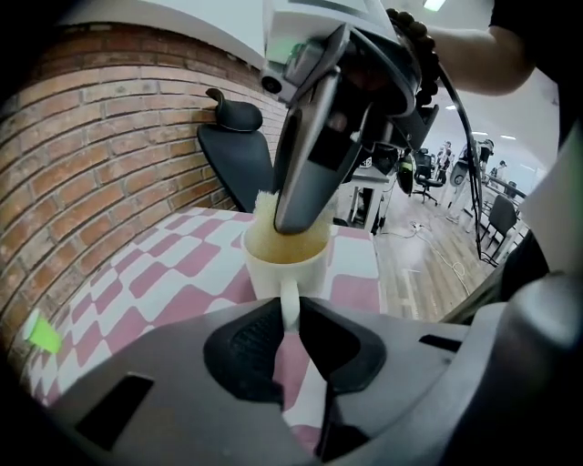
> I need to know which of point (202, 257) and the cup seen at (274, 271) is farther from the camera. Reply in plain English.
Point (202, 257), I'd say.
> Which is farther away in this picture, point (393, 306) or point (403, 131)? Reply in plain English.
Point (393, 306) is deeper.
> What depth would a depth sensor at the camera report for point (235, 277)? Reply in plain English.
Roughly 19.8 cm from the viewpoint.
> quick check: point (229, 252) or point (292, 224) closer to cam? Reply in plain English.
I'd say point (292, 224).
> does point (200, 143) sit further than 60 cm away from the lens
no
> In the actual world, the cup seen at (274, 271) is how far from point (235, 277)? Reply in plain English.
Estimated: 12.0 cm.
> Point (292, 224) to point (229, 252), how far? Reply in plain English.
Just about 19.6 cm.
